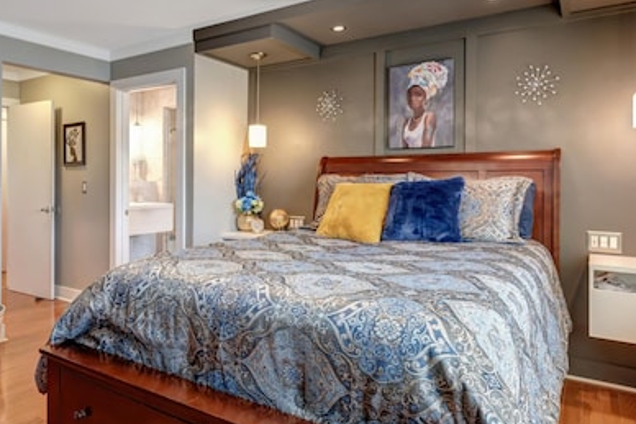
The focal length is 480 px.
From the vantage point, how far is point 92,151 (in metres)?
4.37

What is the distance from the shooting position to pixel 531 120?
3271 mm

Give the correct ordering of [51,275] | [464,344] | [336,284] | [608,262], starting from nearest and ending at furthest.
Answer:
[464,344], [336,284], [608,262], [51,275]

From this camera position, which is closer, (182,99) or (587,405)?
(587,405)

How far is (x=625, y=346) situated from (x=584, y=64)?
67.0 inches

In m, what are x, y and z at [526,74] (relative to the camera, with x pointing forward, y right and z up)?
(3.25, 1.35, 0.91)

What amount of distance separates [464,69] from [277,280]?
2439mm

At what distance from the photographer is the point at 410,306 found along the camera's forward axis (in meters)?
1.40

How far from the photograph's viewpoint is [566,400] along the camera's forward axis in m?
2.98

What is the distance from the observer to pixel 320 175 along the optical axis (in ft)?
12.8

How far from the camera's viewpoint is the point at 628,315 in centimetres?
277

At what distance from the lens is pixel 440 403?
1252 millimetres

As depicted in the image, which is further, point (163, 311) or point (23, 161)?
point (23, 161)

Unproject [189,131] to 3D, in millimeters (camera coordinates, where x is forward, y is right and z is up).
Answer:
(3798, -1067, 664)

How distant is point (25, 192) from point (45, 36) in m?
1.81

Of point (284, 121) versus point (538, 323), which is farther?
point (284, 121)

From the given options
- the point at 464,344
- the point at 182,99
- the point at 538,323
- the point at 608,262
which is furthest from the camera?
the point at 182,99

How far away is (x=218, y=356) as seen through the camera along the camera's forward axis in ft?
5.17

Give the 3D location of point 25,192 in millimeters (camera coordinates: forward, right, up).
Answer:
(4661, -3053, 204)

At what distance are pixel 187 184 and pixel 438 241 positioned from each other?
2041 millimetres

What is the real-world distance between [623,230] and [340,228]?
166cm

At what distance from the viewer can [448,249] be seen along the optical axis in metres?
2.58

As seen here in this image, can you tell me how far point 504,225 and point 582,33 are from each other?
1303 millimetres
